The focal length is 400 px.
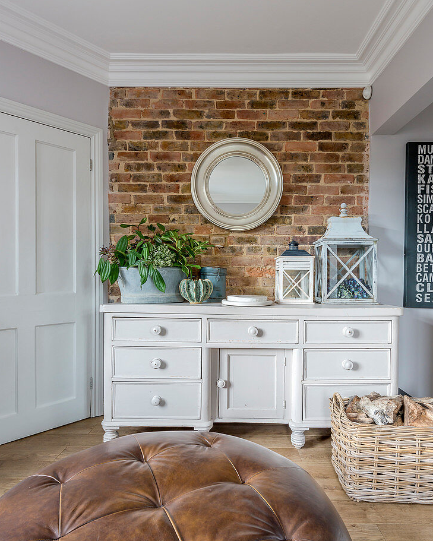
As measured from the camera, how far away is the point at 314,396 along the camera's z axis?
2195 mm

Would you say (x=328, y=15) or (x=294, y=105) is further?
(x=294, y=105)

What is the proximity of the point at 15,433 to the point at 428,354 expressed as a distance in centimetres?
269

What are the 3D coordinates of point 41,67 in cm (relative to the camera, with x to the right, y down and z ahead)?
(-108, -126, 253)

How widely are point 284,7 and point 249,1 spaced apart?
0.20m

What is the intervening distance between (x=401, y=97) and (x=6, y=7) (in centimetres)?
225

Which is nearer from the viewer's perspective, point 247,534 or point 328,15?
point 247,534

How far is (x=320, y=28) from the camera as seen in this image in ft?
7.77

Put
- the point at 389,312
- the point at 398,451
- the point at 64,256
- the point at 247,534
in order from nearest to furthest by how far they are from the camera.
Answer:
the point at 247,534 < the point at 398,451 < the point at 389,312 < the point at 64,256

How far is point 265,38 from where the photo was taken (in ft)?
8.13

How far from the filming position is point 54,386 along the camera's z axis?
8.52 ft

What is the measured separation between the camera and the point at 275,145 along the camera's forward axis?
9.07ft

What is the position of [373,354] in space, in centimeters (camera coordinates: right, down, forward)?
(88, 47, 219)

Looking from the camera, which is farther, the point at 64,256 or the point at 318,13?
the point at 64,256

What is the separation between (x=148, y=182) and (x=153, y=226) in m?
0.34

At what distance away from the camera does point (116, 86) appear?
2.83 metres

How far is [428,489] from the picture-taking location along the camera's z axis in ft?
5.57

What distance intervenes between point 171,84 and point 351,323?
201cm

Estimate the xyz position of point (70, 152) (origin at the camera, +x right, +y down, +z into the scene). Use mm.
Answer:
(-959, -773, 2667)

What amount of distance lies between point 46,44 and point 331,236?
211 centimetres

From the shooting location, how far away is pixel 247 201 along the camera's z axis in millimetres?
2744

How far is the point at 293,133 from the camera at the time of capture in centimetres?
276

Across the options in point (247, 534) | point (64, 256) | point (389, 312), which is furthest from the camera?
point (64, 256)
